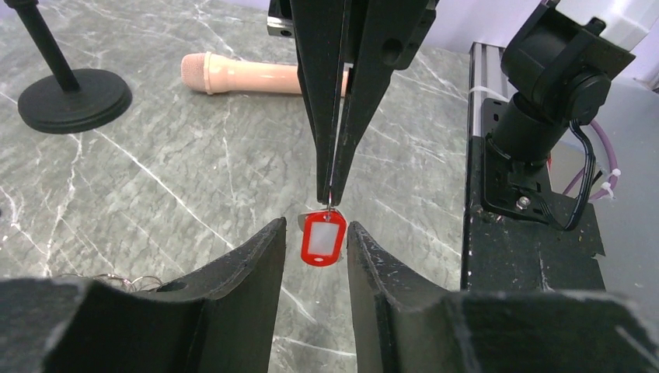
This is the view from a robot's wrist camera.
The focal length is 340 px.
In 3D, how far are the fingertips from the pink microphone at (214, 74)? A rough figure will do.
31 centimeters

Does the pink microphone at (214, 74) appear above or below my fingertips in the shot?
Above

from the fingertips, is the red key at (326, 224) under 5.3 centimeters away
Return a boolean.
True

